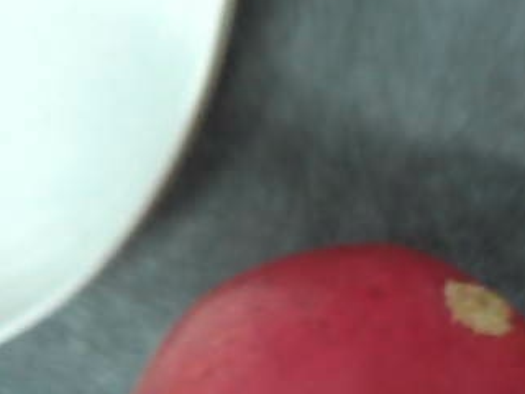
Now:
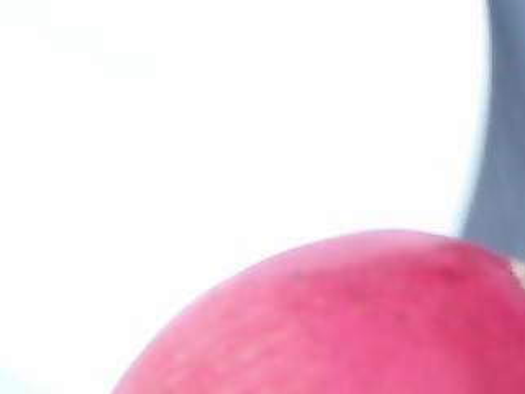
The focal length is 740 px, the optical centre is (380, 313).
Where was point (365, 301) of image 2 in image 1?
moved
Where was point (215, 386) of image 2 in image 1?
moved
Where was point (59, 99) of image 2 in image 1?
out of view
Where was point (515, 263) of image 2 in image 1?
moved
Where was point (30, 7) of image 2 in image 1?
out of view
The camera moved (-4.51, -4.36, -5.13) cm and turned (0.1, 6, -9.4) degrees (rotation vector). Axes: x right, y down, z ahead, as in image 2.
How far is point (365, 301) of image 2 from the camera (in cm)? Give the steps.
In image 1: it moved, so can't triangulate
Depth by eye ≈ 7.7 cm
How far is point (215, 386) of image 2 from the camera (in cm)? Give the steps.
In image 1: it moved, so can't triangulate
Depth by eye ≈ 7.4 cm
